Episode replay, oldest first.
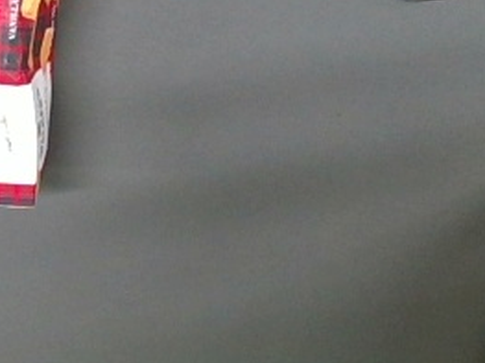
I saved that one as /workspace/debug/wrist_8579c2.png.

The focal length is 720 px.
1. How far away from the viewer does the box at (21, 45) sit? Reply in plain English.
Relative to the camera, the box at (21, 45) sits at a depth of 0.448 m.
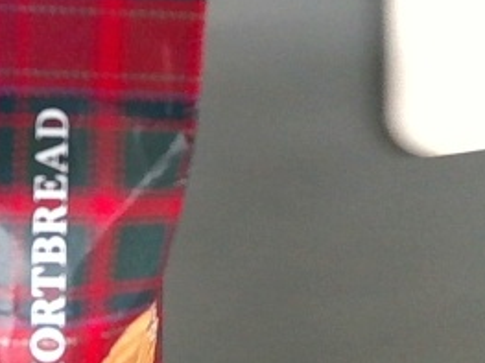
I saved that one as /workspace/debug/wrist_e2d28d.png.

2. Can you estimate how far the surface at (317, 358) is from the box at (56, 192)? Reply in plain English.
The surface at (317, 358) lies at a distance from the box at (56, 192) of about 0.461 m.
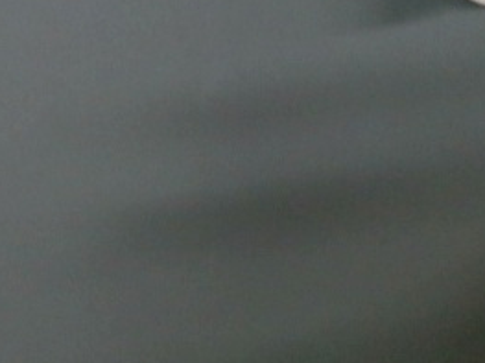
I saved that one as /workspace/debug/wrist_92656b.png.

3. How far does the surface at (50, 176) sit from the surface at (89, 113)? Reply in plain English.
The segment joining the surface at (89, 113) and the surface at (50, 176) has a length of 0.056 m.
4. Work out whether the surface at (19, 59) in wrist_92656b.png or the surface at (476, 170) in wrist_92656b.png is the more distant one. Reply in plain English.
Of the surface at (19, 59) in wrist_92656b.png and the surface at (476, 170) in wrist_92656b.png, the one sitting further away is the surface at (476, 170) in wrist_92656b.png.
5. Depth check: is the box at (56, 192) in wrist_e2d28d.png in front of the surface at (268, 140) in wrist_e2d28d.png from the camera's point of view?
Yes.
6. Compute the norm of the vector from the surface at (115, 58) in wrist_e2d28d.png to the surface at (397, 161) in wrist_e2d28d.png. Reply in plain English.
Between the surface at (115, 58) in wrist_e2d28d.png and the surface at (397, 161) in wrist_e2d28d.png, the distance is 0.422 m.
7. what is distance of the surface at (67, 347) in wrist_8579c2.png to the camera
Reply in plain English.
Measured from the camera, the surface at (67, 347) in wrist_8579c2.png is 0.647 m away.
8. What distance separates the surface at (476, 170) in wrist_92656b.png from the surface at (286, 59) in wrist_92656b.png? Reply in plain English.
From the surface at (476, 170) in wrist_92656b.png to the surface at (286, 59) in wrist_92656b.png it is 0.170 m.
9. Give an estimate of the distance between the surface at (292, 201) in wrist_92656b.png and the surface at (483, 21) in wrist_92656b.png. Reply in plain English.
The surface at (292, 201) in wrist_92656b.png and the surface at (483, 21) in wrist_92656b.png sit about 0.184 m from each other.
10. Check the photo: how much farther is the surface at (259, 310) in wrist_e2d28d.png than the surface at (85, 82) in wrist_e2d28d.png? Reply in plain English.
Depth-wise, the surface at (259, 310) in wrist_e2d28d.png exceeds the surface at (85, 82) in wrist_e2d28d.png by 0.416 m.
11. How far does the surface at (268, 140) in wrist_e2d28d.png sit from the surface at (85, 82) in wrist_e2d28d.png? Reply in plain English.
The direct distance between the surface at (85, 82) in wrist_e2d28d.png and the surface at (268, 140) in wrist_e2d28d.png works out to 0.383 m.
